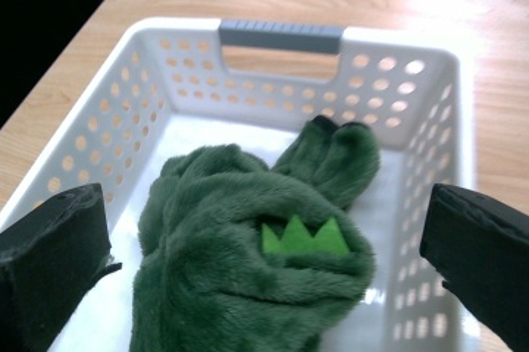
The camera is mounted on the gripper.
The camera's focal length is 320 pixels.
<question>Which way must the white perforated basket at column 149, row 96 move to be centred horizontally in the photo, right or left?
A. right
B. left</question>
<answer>A</answer>
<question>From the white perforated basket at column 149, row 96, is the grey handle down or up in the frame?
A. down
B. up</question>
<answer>B</answer>
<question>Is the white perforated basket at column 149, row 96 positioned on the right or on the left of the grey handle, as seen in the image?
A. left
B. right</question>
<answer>A</answer>
